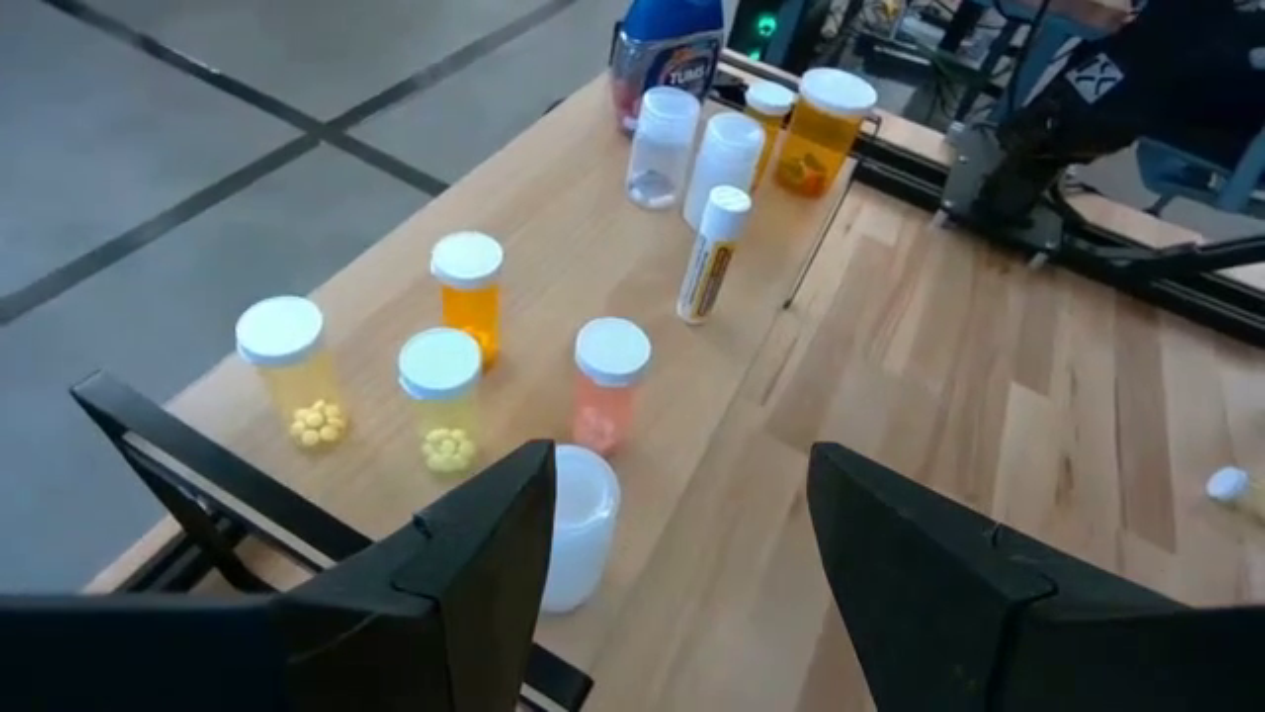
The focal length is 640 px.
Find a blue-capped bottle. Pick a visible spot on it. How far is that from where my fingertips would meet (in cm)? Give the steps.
Where the fingertips would meet: pixel (696, 473), depth ≈ 11.0 cm
Blue-capped bottle: pixel (669, 38), depth ≈ 37.6 cm
Ahead = object depth - fingertip depth = 37.6 - 11.0 = 26.6 cm
Right of the fingertips ≈ 0.9 cm
Down from the fingertips ≈ -21.0 cm
Straight-line distance = √(ahead² + right² + down²) = √(26.6² + 0.9² + (-21.0)²) = 33.9 cm
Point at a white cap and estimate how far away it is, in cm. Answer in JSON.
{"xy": [283, 323], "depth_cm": 21.0}
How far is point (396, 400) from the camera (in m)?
0.268
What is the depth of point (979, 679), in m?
0.065
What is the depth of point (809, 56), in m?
2.316
